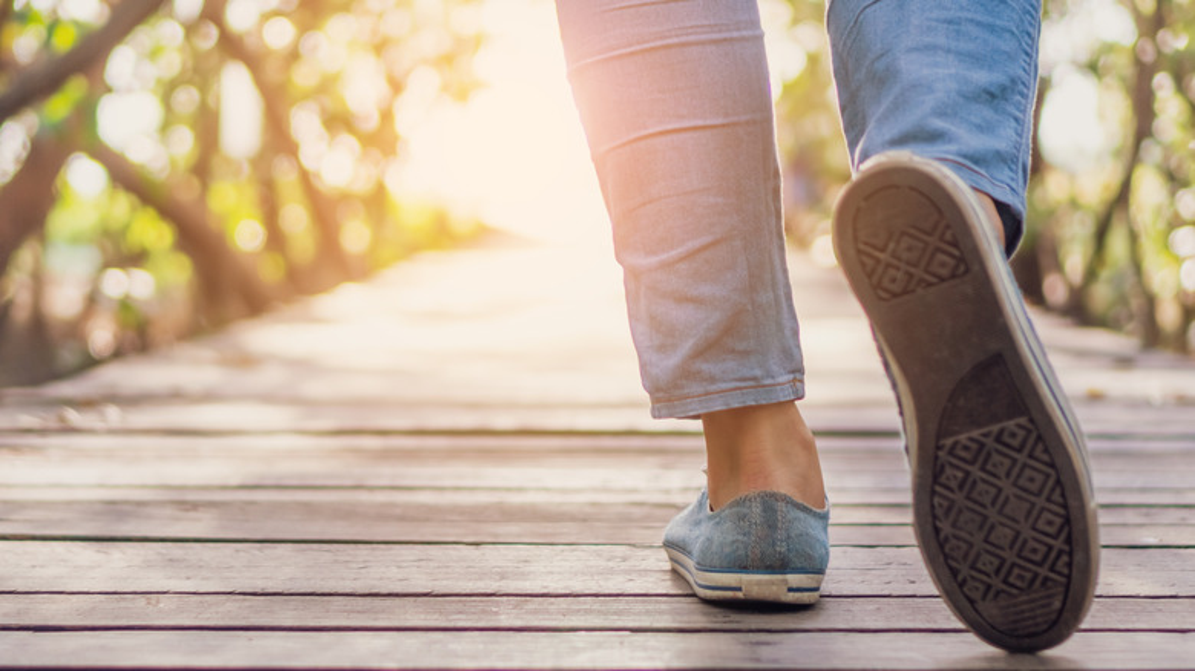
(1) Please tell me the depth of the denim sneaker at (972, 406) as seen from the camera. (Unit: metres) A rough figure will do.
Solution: 0.78
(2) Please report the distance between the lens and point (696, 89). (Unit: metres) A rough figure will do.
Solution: 0.88
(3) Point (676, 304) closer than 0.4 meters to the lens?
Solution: No.
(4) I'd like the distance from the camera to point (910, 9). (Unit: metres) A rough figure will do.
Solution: 0.84
